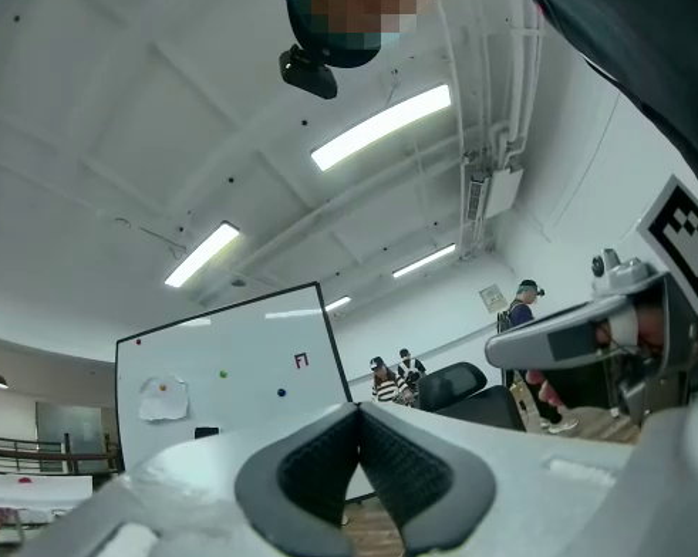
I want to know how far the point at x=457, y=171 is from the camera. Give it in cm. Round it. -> Estimated at 291 centimetres.
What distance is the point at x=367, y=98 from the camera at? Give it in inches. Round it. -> Looks like 77 inches.
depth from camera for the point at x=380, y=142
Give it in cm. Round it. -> The point at x=380, y=142 sits about 243 centimetres away.
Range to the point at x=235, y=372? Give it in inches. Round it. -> 31 inches or so.
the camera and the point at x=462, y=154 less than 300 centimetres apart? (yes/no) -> Yes.
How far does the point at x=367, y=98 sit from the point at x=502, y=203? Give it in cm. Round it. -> My estimate is 258 centimetres.
